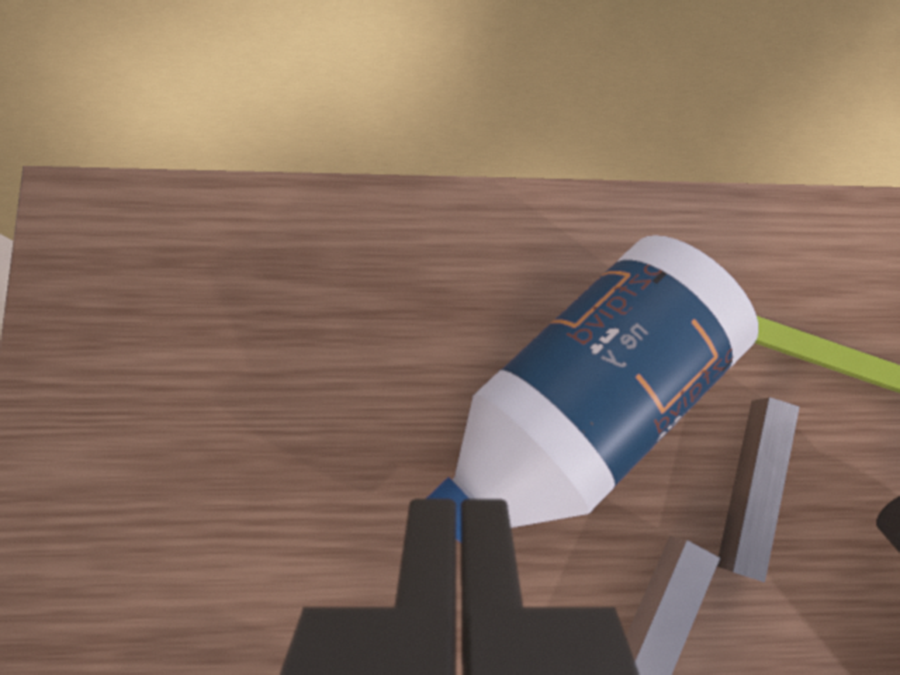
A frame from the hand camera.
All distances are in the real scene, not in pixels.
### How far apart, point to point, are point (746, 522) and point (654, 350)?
9.6cm

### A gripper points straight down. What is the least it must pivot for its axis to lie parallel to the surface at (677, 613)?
90°

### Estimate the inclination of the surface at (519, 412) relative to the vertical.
60°

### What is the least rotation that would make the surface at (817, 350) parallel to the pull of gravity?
89°

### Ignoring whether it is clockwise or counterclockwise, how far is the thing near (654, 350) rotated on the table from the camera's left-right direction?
43°

